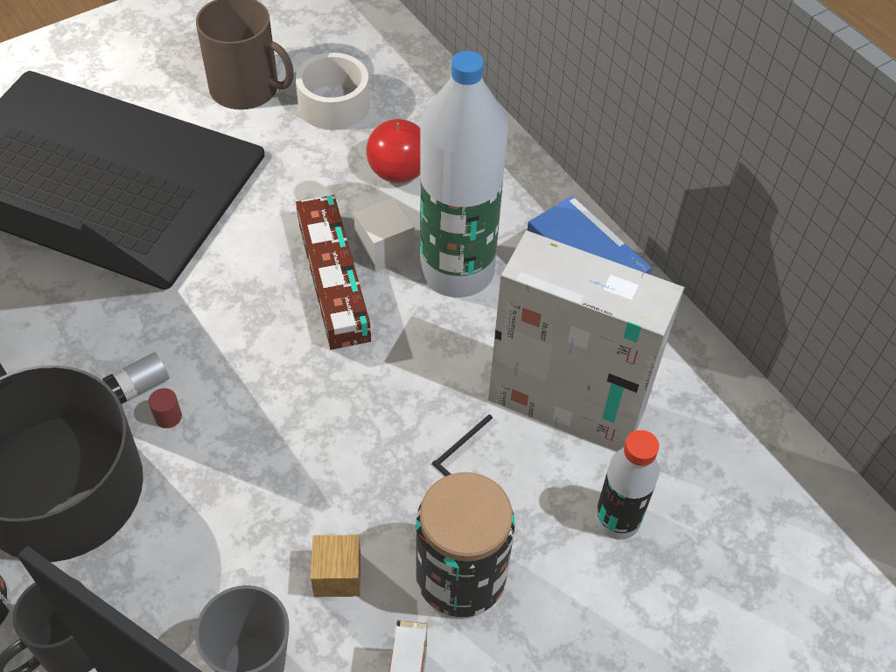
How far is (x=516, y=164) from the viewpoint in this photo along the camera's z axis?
4.631 feet

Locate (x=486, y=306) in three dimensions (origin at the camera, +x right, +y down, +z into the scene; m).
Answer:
(0.044, -0.034, 1.281)

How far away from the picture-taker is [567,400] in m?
1.141

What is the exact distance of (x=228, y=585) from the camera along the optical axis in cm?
107.9

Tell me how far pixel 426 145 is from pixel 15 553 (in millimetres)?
564

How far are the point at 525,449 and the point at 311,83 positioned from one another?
1.954 feet

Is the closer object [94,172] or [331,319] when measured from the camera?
[331,319]

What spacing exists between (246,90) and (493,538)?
73.9 cm

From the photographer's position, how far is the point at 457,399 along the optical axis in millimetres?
1208

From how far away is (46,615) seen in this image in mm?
1039

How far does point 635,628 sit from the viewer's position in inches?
41.91

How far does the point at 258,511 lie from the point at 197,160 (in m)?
0.487

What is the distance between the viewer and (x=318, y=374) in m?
1.223

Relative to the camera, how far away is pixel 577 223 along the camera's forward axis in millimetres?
1249

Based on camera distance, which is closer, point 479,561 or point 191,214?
point 479,561

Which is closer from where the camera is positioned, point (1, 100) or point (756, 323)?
point (756, 323)

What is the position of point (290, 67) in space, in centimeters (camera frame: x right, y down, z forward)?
(-19.8, -33.7, 140.8)
